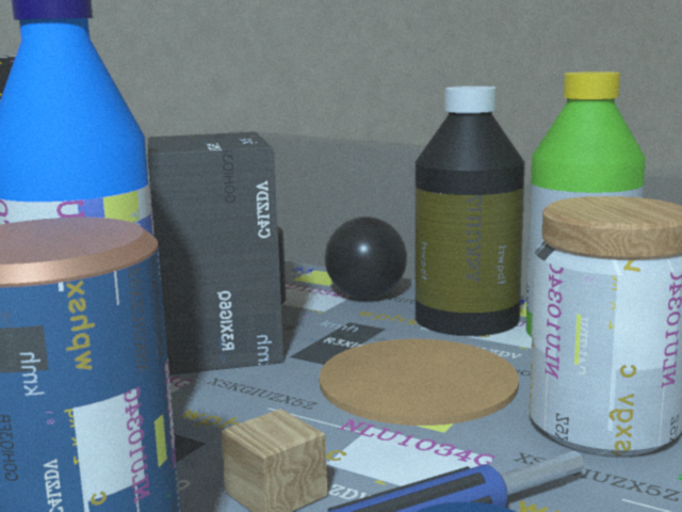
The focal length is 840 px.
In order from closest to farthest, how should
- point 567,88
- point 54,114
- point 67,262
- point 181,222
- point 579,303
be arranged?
point 67,262, point 54,114, point 579,303, point 181,222, point 567,88

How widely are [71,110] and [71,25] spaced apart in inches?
1.35

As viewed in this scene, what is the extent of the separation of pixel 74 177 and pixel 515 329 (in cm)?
29.6

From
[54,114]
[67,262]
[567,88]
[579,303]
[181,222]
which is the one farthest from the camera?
[567,88]

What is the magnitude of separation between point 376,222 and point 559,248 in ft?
0.731

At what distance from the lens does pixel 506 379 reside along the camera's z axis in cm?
43.1

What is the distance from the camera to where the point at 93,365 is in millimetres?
228

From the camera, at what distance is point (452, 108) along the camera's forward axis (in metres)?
0.492

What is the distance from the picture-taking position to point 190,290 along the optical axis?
17.60 inches

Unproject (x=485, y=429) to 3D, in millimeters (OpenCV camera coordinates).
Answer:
(67, 80, 386)

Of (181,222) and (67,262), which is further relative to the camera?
(181,222)

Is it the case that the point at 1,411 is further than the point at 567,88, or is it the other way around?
the point at 567,88

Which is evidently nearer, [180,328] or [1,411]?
[1,411]

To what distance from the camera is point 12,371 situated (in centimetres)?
22.2

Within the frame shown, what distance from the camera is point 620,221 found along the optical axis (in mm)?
336

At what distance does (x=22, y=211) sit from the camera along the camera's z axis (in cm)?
32.0

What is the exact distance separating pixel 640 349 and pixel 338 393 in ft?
0.491

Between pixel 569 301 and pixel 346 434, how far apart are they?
118 millimetres

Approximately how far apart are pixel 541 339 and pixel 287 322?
210 millimetres

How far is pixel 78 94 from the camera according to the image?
1.048 ft

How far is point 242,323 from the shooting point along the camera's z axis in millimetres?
458

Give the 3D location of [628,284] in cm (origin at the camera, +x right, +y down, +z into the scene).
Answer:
(11.4, 1.1, 33.3)

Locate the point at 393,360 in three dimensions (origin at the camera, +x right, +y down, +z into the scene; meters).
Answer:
(0.029, 0.057, 0.460)
